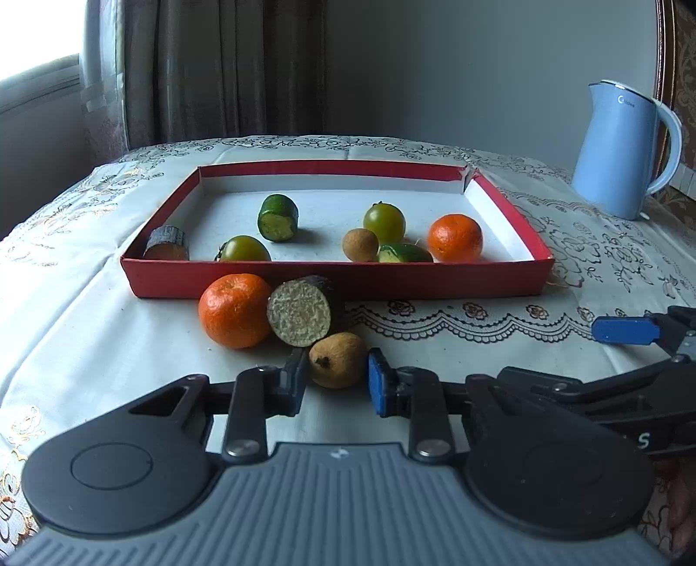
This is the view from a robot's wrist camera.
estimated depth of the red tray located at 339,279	19.7 centimetres.
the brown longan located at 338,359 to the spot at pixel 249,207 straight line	22.1 centimetres.
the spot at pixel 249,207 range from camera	31.7 centimetres.
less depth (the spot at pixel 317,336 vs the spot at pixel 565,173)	The spot at pixel 317,336.
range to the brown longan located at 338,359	14.7 centimetres.
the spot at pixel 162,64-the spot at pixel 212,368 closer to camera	The spot at pixel 212,368.
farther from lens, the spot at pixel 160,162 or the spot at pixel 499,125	The spot at pixel 499,125.
